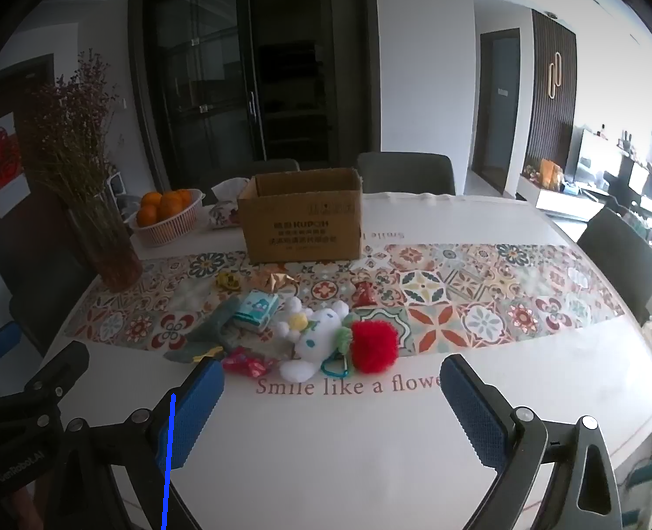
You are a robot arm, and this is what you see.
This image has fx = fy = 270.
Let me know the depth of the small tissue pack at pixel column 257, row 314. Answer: About 41.7 cm.
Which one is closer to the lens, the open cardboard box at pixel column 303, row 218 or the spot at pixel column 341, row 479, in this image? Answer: The closer one is the spot at pixel column 341, row 479.
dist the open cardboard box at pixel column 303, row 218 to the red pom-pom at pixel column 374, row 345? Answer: I get 27.2 cm.
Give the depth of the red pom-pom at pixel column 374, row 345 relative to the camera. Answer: Roughly 33.0 cm.
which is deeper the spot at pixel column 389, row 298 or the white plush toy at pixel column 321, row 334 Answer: The spot at pixel column 389, row 298.
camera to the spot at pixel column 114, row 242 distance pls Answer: Roughly 48.7 cm.
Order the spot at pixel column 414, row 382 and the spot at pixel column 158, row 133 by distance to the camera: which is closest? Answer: Closer: the spot at pixel column 414, row 382
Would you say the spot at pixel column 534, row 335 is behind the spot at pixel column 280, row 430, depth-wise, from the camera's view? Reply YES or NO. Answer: YES
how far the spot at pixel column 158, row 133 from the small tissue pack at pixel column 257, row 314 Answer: My estimate is 183.7 cm.
